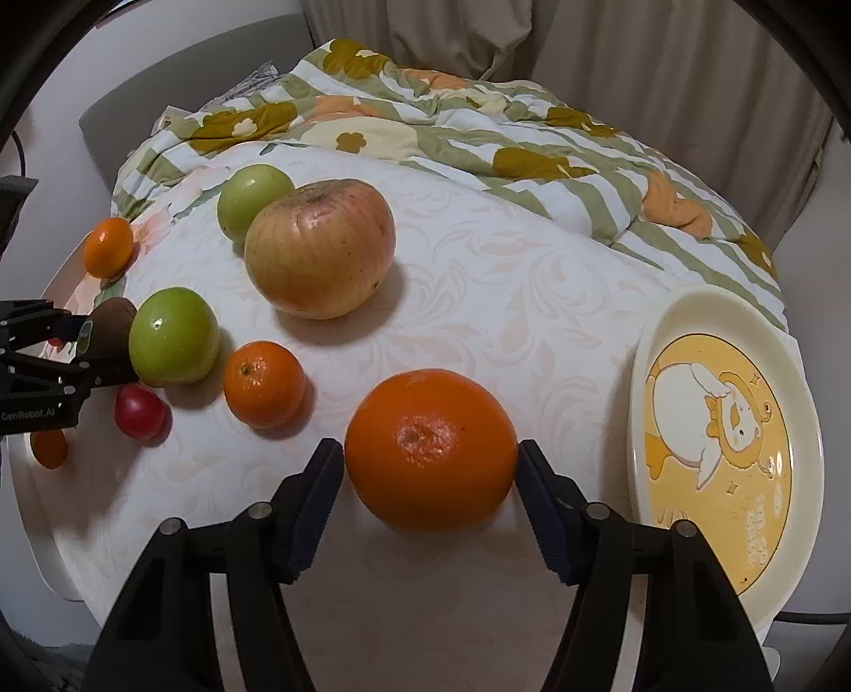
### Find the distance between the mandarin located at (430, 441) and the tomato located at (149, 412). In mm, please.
145mm

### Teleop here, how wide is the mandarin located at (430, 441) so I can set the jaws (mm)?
56mm

